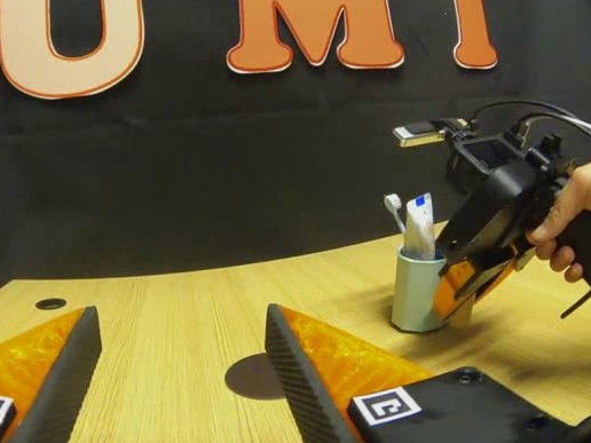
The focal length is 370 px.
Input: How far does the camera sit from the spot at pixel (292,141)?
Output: Approximately 65.5 centimetres
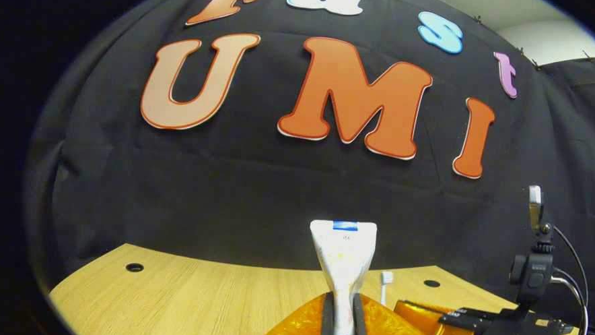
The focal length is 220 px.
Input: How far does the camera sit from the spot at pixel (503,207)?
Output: Approximately 55.6 centimetres
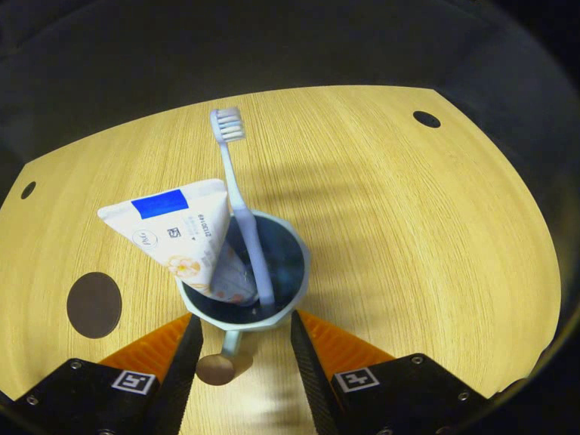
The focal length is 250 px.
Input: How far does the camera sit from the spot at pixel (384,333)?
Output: Approximately 18.2 centimetres
